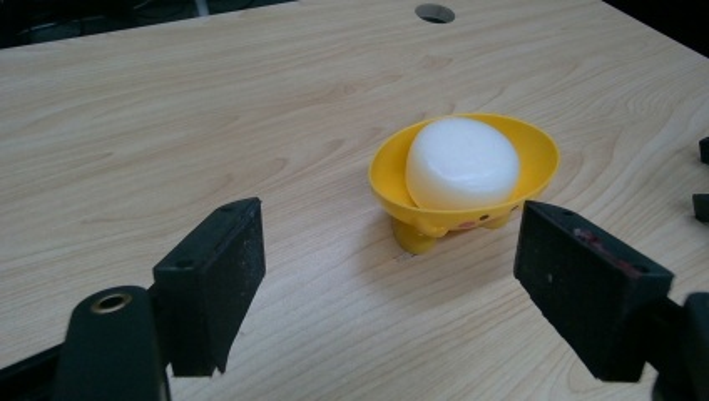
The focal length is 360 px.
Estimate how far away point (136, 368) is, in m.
0.049
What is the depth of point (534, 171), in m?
0.233
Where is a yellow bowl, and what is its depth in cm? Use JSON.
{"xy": [422, 224], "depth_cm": 20.4}
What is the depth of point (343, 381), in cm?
19.2
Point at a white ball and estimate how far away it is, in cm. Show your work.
Position in the image: (464, 161)
Endpoints: (407, 163), (519, 163)
Size in the image = 519 − 407 = 112 px
Real size ≈ 6.5 cm
Distance = focal length × real size ÷ size in the image = 360 × 6.5 ÷ 112 = 20.9 cm
